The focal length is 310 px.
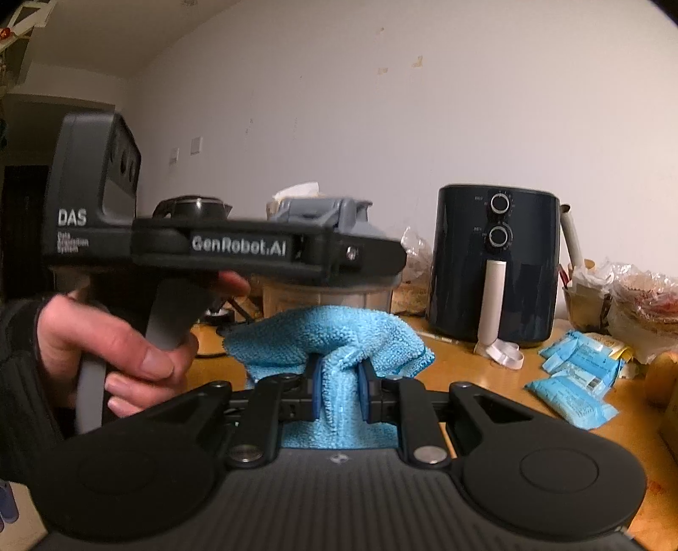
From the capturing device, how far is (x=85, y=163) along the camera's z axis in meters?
0.098

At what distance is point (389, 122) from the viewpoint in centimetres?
100.9

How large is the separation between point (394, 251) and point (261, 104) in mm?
1429

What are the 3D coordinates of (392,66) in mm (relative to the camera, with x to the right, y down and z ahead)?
(208, -823, 964)

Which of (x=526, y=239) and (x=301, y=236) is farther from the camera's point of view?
(x=526, y=239)

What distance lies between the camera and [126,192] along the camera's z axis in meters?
0.145

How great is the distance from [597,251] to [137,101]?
3.055 metres

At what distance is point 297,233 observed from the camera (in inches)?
4.12

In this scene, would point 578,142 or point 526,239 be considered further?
point 578,142

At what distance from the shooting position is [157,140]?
1704 millimetres

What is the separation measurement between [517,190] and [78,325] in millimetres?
599

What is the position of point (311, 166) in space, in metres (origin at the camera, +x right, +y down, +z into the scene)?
(-0.099, -0.468, 1.179)

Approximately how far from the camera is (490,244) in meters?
0.495

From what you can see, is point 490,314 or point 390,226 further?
point 390,226

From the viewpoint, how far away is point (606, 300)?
479 millimetres

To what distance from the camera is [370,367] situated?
0.375ft

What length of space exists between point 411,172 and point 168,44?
2206 mm
